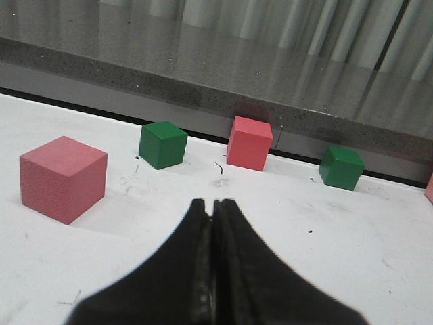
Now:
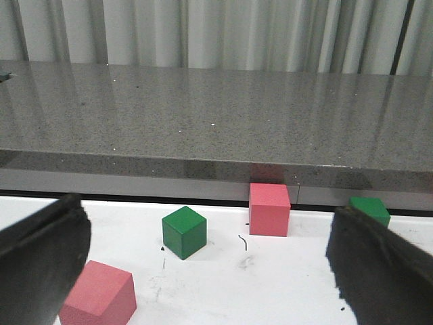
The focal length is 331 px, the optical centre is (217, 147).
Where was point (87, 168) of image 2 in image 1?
[67, 71]
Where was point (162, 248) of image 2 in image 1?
[137, 157]
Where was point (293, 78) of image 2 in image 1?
[284, 52]
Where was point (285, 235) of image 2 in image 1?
[261, 169]
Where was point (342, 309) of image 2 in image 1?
[310, 231]
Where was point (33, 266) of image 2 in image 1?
on the gripper
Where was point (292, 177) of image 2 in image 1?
[277, 117]
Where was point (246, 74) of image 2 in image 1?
[239, 40]
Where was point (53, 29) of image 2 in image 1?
out of view
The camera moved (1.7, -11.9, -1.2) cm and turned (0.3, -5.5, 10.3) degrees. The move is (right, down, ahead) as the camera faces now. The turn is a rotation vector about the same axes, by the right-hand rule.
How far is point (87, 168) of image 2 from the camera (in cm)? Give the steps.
Same point in image 1: (67, 71)
Lens distortion: small
With the camera's turn undone = (67, 71) rotated by (-0.3, 5.5, -10.3) degrees = (93, 100)
Parallax in y = 100 − 168 = -68 px
Pixels from centre = 100 − 147 = -47 px
Depth = (focal length × move down − pixels from centre × move ahead) / parallax = (331 × (-11.9) − (-47) × (-1.2)) / (-68) = (-3938.9 − 56.4) / (-68) = -3995.3 / (-68) = 58.8 cm
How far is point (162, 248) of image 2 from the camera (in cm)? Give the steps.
Same point in image 1: (137, 157)
Lens distortion: small
With the camera's turn undone = (137, 157) rotated by (-0.3, 5.5, -10.3) degrees = (173, 170)
Parallax in y = 170 − 248 = -78 px
Pixels from centre = 170 − 147 = 23 px
Depth = (focal length × move down − pixels from centre × move ahead) / parallax = (331 × (-11.9) − 23 × (-1.2)) / (-78) = (-3938.9 − (-27.6)) / (-78) = -3911.3 / (-78) = 50.1 cm
